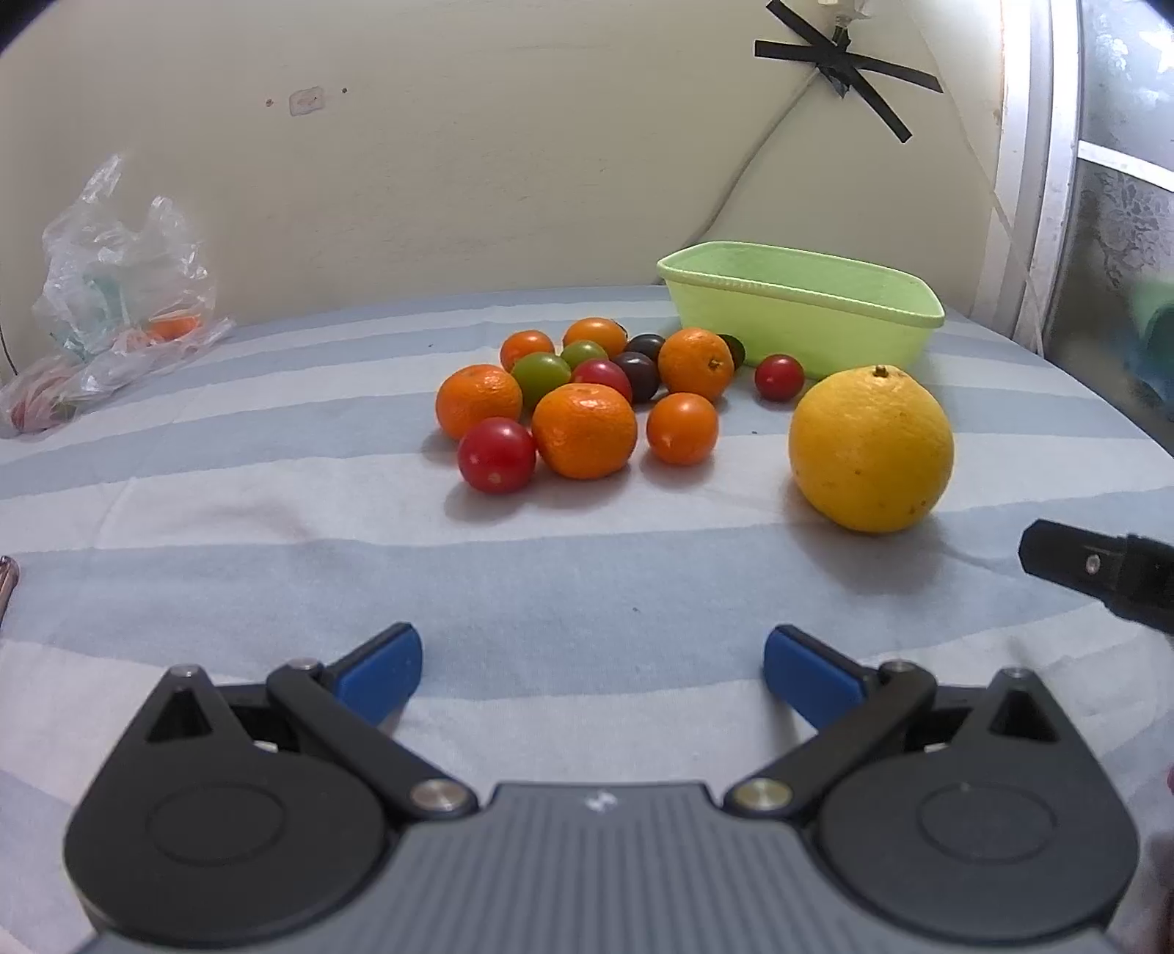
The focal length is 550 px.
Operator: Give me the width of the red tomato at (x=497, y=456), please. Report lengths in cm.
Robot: 3.0 centimeters
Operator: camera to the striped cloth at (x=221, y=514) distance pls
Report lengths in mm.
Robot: 200 millimeters
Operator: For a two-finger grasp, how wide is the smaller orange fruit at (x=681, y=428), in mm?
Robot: 30 millimeters
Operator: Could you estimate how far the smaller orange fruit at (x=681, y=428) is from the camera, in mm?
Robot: 215 millimeters
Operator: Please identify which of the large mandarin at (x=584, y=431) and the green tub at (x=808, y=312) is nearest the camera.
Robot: The large mandarin
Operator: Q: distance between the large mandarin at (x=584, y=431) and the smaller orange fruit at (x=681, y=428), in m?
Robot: 0.040 meters
